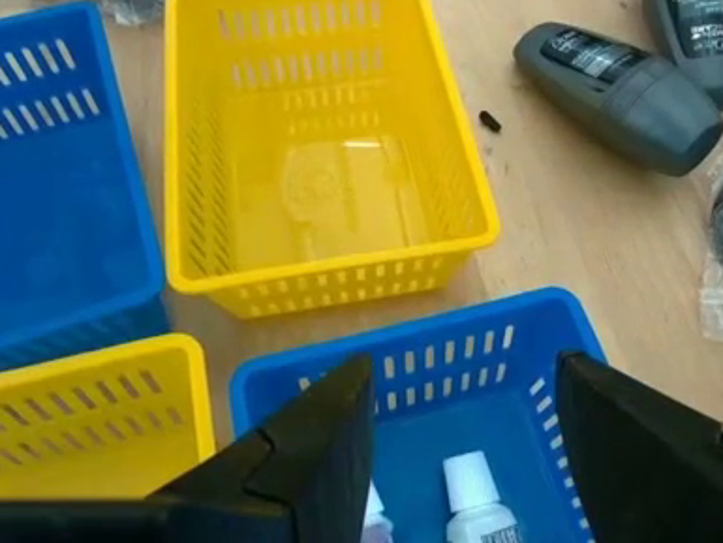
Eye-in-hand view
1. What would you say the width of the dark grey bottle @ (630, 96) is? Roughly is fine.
about 4 cm
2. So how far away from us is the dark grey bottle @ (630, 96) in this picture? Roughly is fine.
about 27 cm
